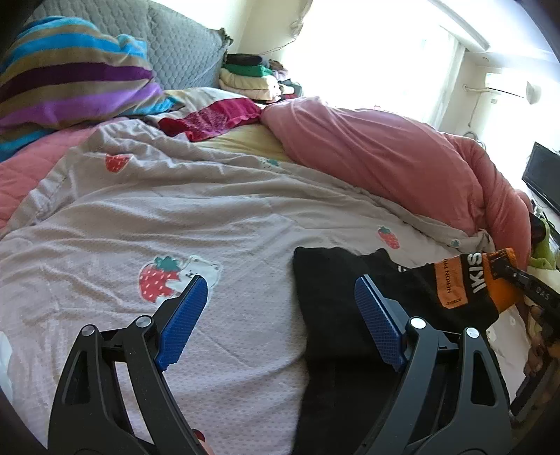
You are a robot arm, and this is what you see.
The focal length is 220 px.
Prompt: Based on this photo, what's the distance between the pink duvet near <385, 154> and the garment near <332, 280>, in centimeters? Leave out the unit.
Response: 40.0

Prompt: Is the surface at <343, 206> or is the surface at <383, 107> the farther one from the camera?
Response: surface at <383, 107>

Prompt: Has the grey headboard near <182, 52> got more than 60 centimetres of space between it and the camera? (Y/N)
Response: Y.

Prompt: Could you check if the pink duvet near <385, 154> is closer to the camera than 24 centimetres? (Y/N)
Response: N.

